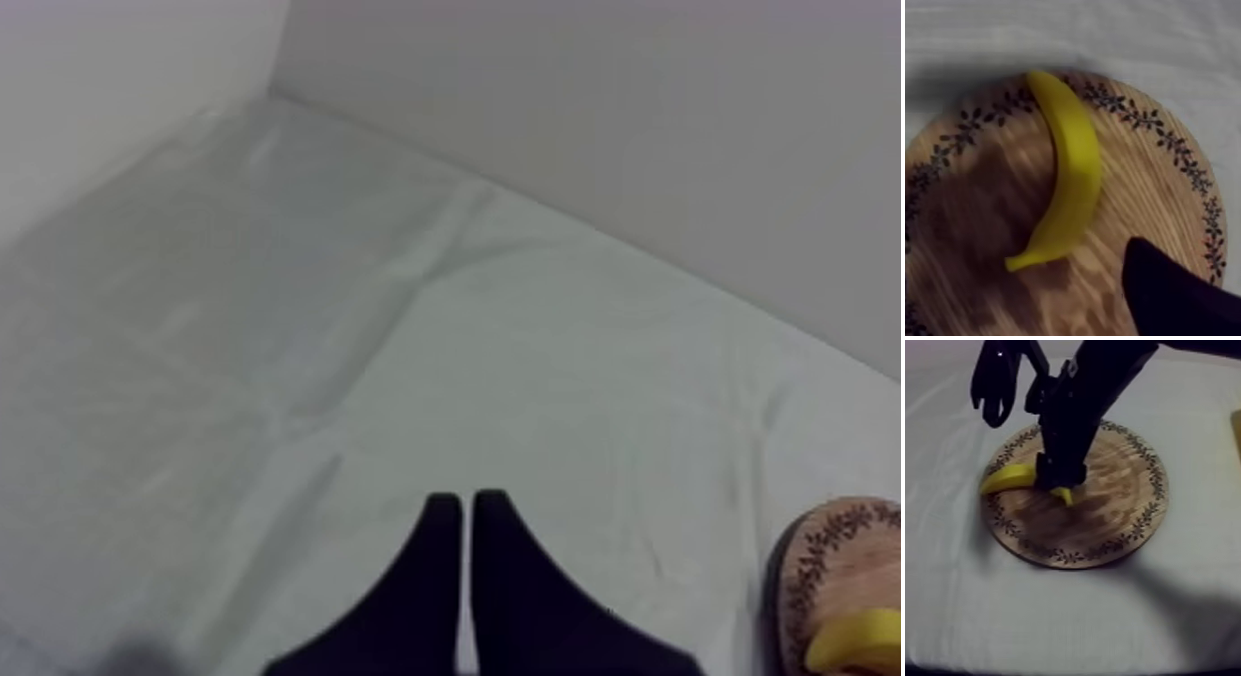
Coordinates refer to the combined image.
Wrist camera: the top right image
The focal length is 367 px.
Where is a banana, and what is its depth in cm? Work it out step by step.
Location: (1073, 171)
Edge pixels: (1049, 260), (1069, 87)
Size in pixels = sqrt((1069 - 1049)^2 + (260 - 87)^2) = 174 px
Physical size: about 12.5 cm
Depth = focal length * physical size / size in pixels = 367 * 12.5 / 174 = 26.4 cm
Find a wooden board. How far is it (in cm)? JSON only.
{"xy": [1153, 219], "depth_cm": 29.3}
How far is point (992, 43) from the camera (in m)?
0.278
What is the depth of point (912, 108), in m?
0.265
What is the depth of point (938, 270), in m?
0.260
